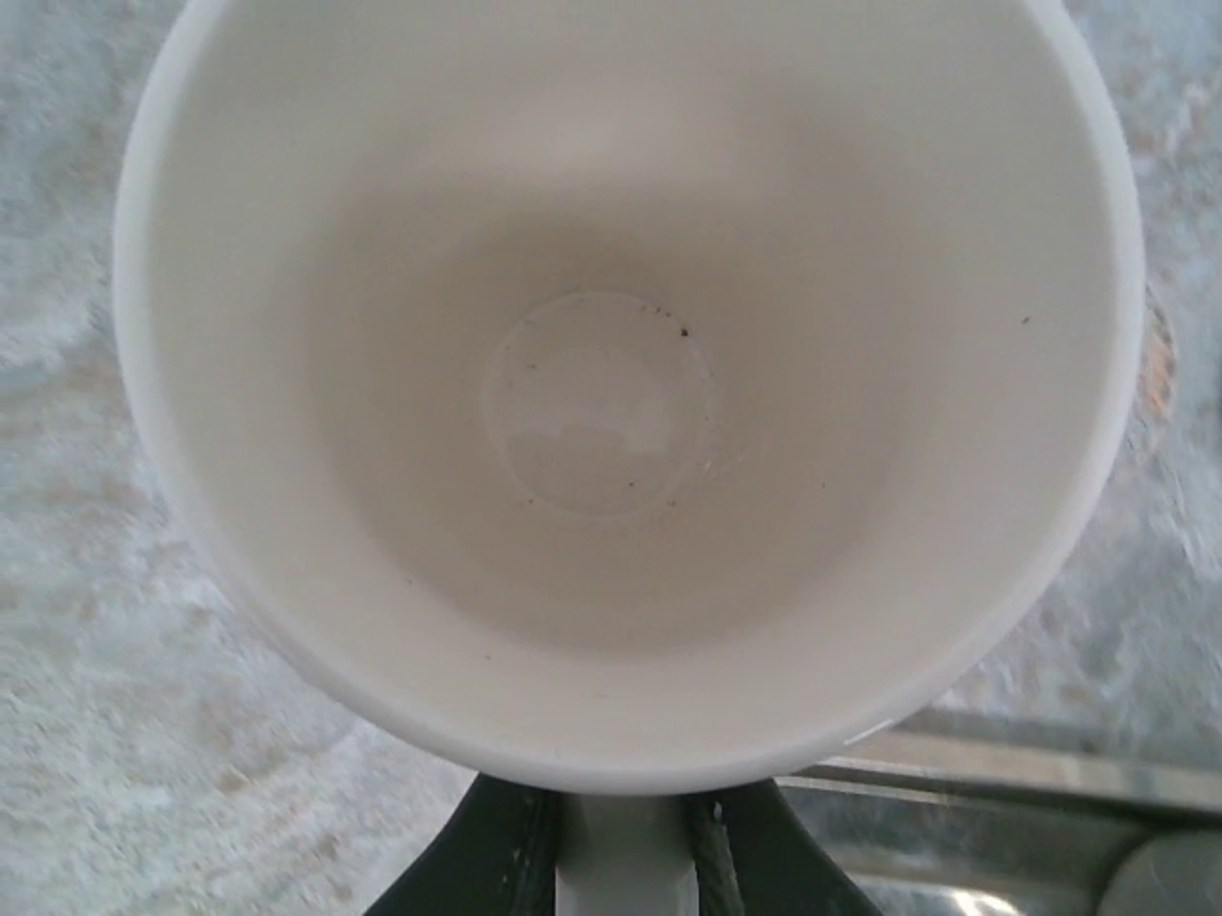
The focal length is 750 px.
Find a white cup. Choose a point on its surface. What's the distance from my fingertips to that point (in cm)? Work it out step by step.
Where the fingertips would meet: at (619, 719), depth ≈ 9.6 cm
White cup: at (611, 382), depth ≈ 14.4 cm
Forward = object depth - fingertip depth = 14.4 - 9.6 = 4.8 cm
Right of the fingertips ≈ -0.1 cm
Down from the fingertips ≈ -4.8 cm
Distance = √(forward² + right² + down²) = √(4.8² + (-0.1)² + (-4.8)²) = 6.8 cm
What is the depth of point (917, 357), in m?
0.08
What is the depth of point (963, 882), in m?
0.23
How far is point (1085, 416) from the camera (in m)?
0.06
